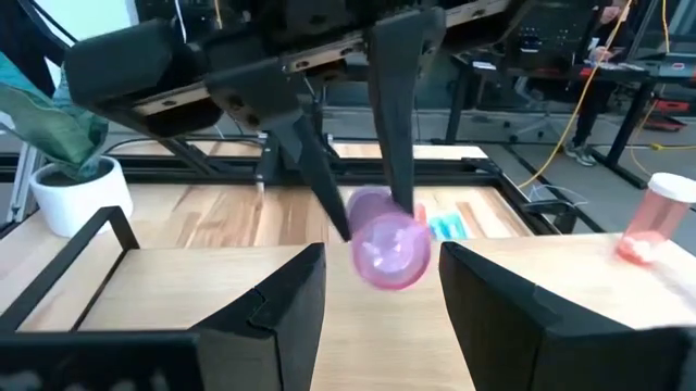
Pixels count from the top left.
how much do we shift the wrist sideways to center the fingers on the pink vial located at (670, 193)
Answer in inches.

right by 7.5 inches

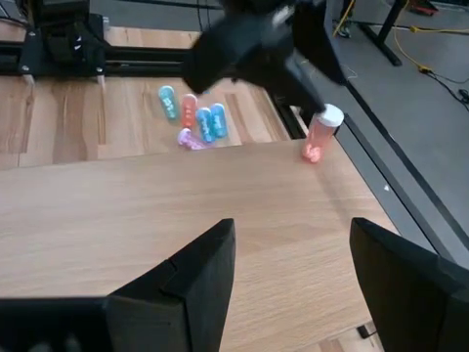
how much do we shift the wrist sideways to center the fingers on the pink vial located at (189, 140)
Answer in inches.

left by 5.4 inches

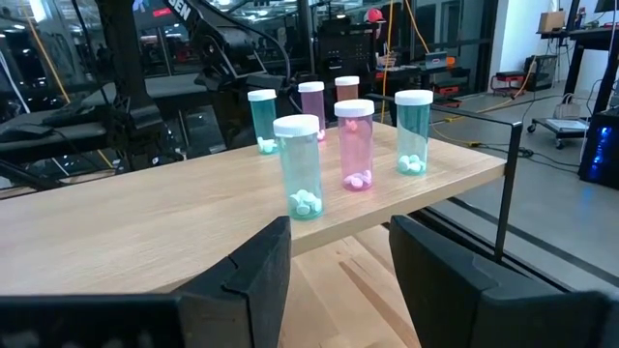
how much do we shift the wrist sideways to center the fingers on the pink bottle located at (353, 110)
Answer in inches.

right by 0.6 inches

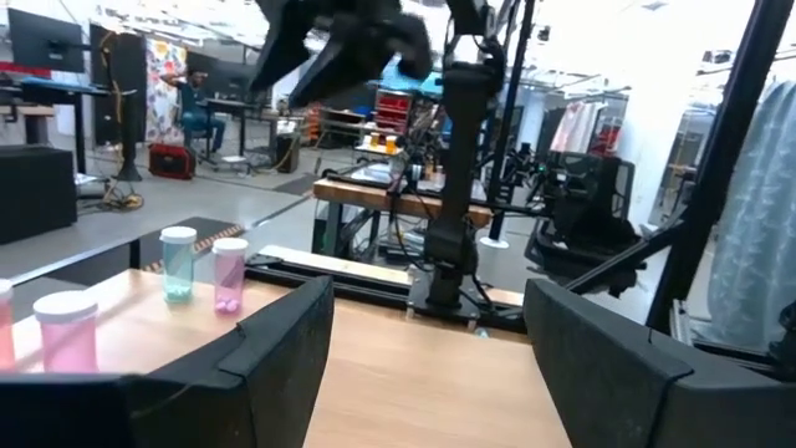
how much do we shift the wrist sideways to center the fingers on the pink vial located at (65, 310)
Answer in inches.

left by 7.4 inches

